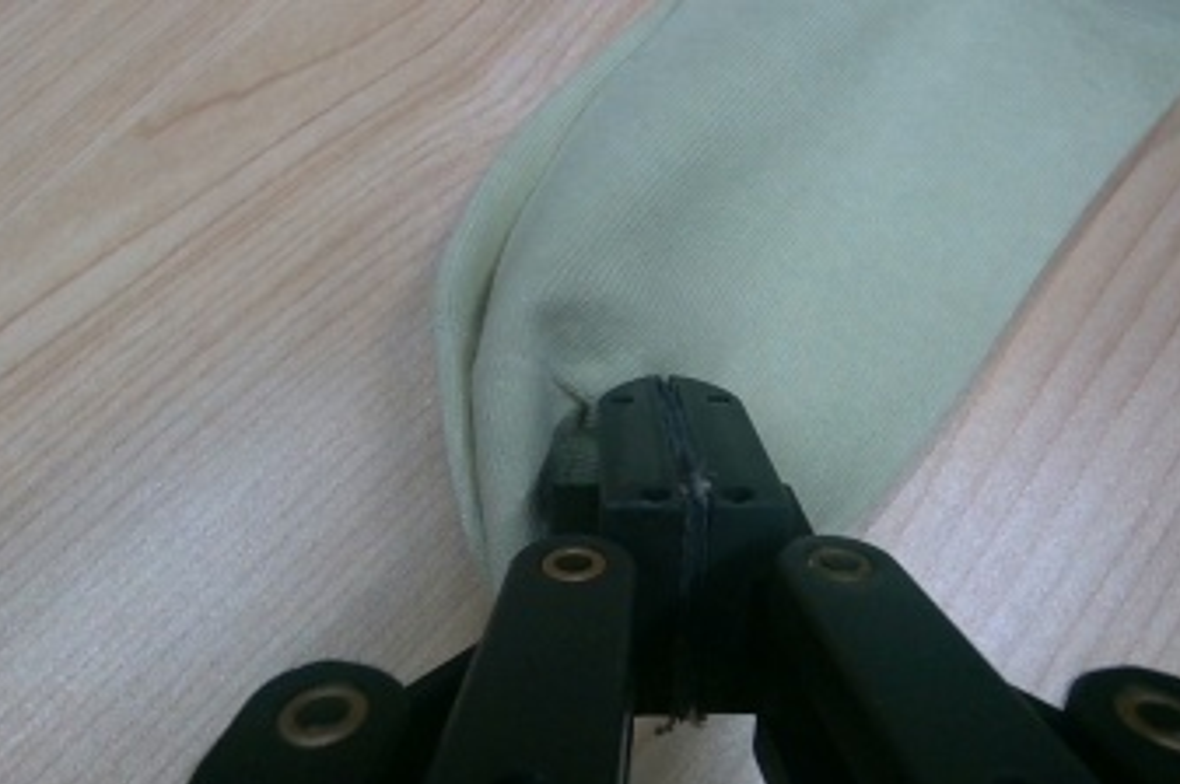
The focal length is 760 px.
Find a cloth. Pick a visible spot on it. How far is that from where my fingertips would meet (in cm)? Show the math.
Where the fingertips would meet: at (656, 471), depth ≈ 11.4 cm
Cloth: at (768, 218), depth ≈ 11.2 cm
Ahead = object depth - fingertip depth = 11.2 - 11.4 = -0.2 cm
Right of the fingertips ≈ 1.6 cm
Down from the fingertips ≈ -3.7 cm
Total distance = √(ahead² + right² + down²) = √((-0.2)² + 1.6² + (-3.7)²) = 4.0 cm
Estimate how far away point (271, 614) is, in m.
0.107
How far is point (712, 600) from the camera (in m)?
0.078
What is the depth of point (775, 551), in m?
0.077
